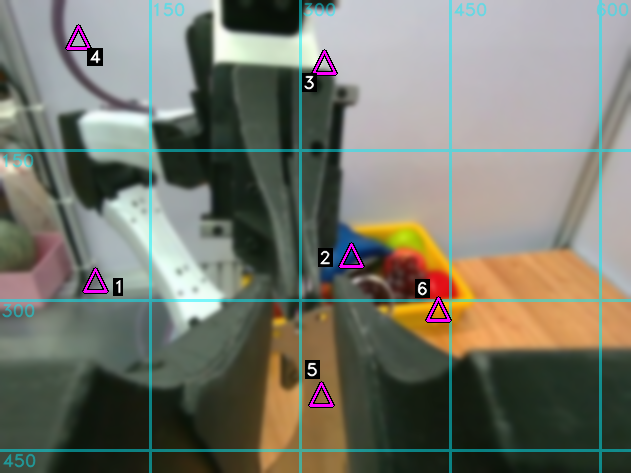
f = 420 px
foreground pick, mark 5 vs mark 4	mark 5
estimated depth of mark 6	0.687 m
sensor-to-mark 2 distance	0.725 m
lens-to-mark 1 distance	0.792 m
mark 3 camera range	0.691 m
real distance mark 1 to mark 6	0.625 m
